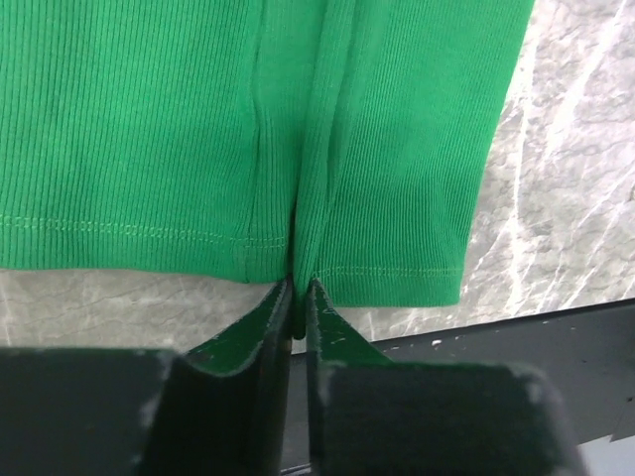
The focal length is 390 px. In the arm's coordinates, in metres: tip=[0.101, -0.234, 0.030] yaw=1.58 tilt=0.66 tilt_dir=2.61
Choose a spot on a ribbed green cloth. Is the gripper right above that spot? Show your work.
Ribbed green cloth: at (250, 141)
Spot straight below the gripper: (290, 273)
Gap right in the image ≈ -0.013 m
Gap up in the image ≈ 0.053 m
Image right, in the arm's axes = (cos(yaw), sin(yaw)) = (cos(1.58), sin(1.58)) = (-0.009, 1.000)
Image up, in the arm's axes = (-sin(yaw), cos(yaw)) = (-1.000, -0.009)
Move = gap right × image right + gap up × image up = -0.013 × (-0.009, 1.000) + 0.053 × (-1.000, -0.009) = (-0.053, -0.013) m
Goal = tip + move = (0.101, -0.234) + (-0.053, -0.013) = (0.048, -0.247) m
Length of the move = √((-0.053)² + (-0.013)²) = 0.055 m
Lined up (within 0.02 m)? 0.055 ≥ 0.02, so no
